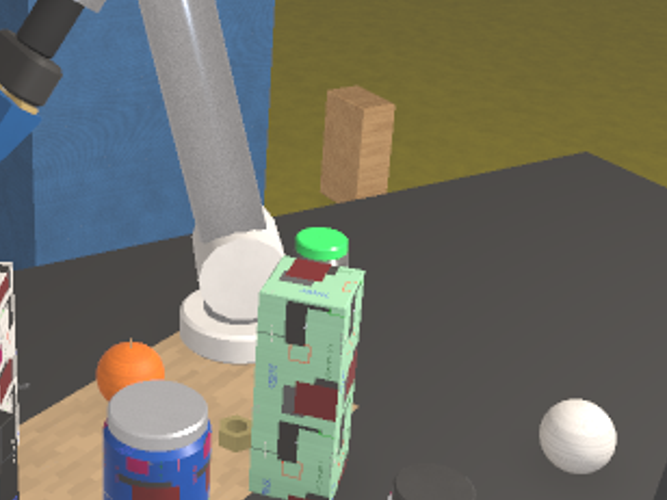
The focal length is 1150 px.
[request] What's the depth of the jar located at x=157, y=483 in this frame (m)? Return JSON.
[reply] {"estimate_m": 0.865}
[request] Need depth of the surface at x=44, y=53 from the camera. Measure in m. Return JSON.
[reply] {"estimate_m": 1.101}
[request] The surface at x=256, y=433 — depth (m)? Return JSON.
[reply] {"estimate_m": 1.009}
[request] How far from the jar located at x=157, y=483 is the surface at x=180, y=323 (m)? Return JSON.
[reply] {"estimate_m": 0.394}
